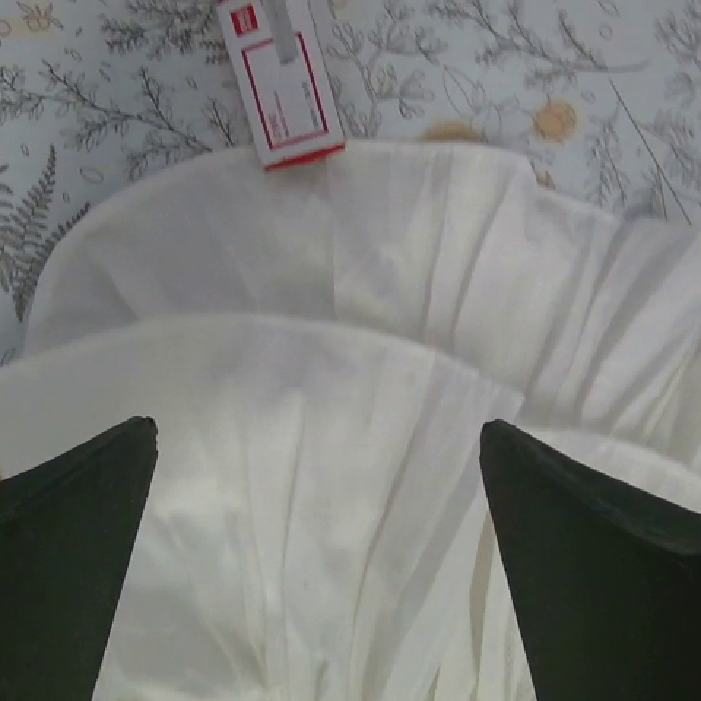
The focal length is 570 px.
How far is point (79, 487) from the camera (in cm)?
10.3
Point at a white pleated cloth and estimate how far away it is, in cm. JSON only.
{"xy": [341, 365], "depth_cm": 24.4}
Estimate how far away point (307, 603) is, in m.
0.243
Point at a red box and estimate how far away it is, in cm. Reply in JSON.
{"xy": [282, 88], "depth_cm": 23.9}
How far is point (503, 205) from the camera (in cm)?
25.6
